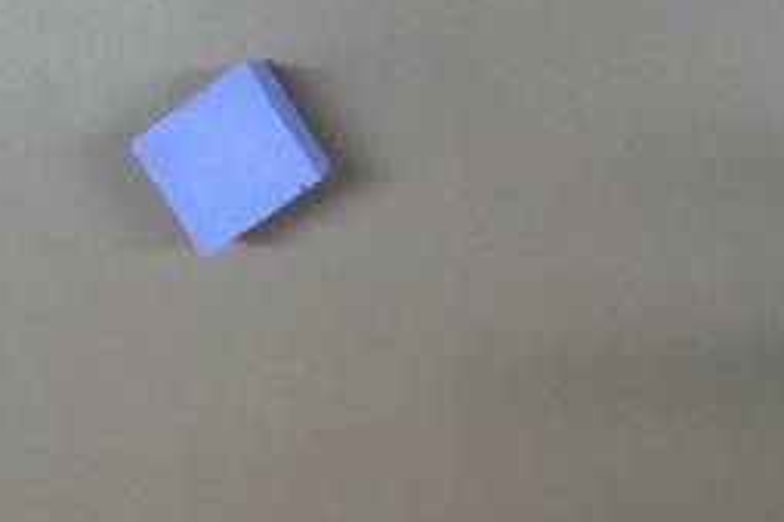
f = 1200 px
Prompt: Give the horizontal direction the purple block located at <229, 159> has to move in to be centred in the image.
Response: Right

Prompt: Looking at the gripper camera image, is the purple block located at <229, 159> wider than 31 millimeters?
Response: Yes

